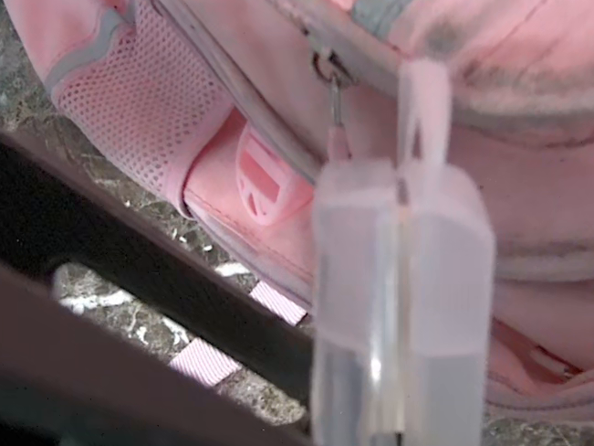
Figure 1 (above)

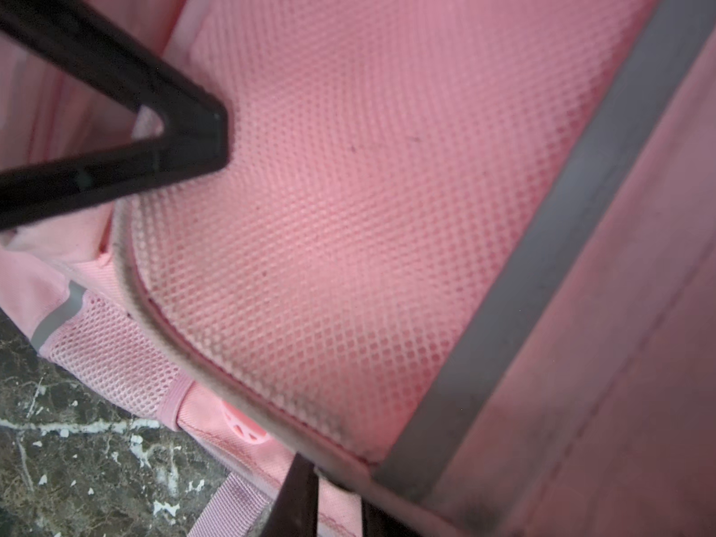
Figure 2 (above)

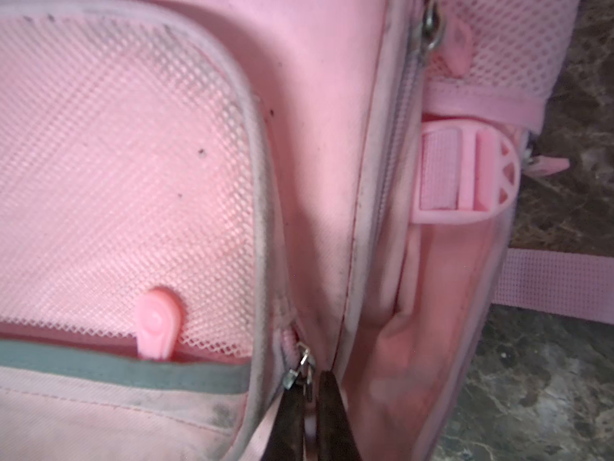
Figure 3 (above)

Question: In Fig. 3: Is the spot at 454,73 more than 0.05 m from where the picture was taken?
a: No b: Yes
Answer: b

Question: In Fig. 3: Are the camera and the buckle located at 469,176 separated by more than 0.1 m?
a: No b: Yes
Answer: a

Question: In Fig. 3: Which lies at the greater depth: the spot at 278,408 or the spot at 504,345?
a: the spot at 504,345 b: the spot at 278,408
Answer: a

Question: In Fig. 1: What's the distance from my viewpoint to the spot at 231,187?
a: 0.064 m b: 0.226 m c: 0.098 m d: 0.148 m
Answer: b

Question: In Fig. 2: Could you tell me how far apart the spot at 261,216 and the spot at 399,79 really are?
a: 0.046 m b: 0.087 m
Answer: a

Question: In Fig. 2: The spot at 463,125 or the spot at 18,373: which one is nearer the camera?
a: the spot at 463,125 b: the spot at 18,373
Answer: a

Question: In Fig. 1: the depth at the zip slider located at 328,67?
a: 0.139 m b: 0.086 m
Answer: a

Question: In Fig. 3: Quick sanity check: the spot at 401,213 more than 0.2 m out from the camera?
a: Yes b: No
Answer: b

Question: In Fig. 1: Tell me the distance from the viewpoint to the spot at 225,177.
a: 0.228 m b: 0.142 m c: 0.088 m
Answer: a

